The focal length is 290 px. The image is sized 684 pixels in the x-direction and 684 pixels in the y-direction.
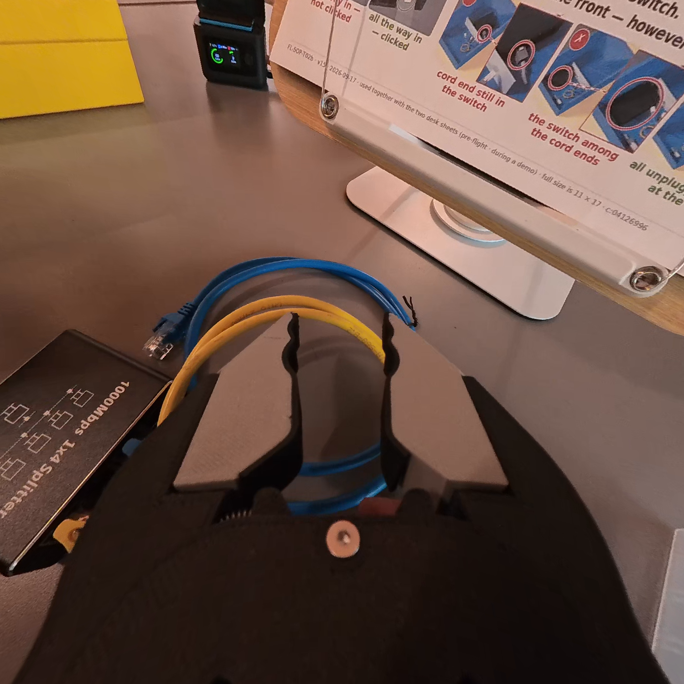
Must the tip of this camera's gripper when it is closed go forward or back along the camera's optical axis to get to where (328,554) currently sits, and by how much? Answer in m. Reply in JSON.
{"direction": "back", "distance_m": 0.104}

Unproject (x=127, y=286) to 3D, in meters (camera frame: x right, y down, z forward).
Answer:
(-0.147, -0.038, 0.196)

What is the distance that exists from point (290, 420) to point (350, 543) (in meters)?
0.03

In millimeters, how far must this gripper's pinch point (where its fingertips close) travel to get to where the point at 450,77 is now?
142

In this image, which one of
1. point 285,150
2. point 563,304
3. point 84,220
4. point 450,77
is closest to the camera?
point 450,77

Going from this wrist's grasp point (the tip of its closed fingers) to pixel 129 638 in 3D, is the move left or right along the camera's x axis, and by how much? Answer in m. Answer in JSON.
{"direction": "left", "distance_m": 0.029}

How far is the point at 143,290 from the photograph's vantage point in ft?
0.64

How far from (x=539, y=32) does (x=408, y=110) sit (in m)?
0.06

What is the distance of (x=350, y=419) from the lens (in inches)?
6.82

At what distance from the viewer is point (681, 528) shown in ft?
0.56

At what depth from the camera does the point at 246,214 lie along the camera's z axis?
0.25 m

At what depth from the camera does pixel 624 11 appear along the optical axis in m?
0.12

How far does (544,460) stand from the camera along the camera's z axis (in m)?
0.07

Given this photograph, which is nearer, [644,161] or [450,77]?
[644,161]

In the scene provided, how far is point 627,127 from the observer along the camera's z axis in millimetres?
134

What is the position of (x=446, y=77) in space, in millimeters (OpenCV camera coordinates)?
(57, -144, 155)

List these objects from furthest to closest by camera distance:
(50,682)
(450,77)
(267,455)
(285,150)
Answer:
(285,150) → (450,77) → (267,455) → (50,682)

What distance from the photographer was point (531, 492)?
0.06 metres

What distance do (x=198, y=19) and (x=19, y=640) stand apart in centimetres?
52.2

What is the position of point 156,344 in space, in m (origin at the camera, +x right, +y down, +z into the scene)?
(-0.109, 0.002, 0.168)

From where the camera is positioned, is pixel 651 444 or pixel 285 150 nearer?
pixel 651 444

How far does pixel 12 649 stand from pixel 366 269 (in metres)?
0.26

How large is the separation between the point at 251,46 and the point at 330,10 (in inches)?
9.44

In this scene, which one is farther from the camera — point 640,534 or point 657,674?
point 640,534

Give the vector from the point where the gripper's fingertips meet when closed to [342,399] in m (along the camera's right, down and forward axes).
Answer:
(0.001, 0.050, 0.026)

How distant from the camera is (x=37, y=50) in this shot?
23.8cm

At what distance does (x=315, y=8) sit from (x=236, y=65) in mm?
244
